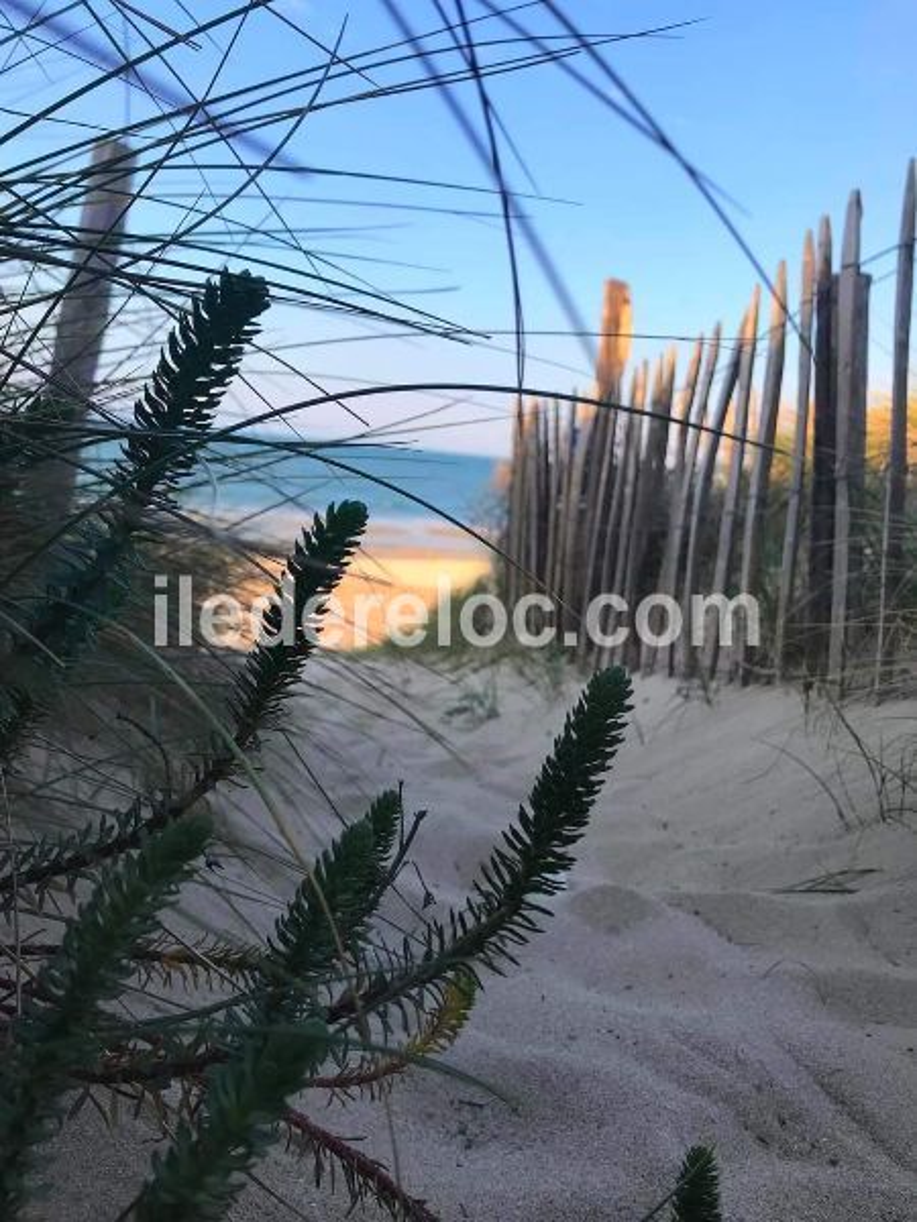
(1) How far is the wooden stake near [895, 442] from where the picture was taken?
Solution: The wooden stake near [895, 442] lies at roughly 3.84m from the camera.
